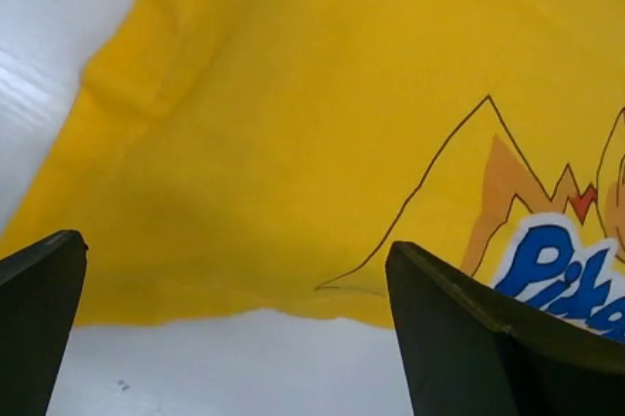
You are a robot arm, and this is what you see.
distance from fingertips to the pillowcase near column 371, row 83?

roughly 210 mm

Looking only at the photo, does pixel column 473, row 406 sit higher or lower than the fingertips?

lower

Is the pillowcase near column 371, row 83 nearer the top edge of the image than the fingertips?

yes

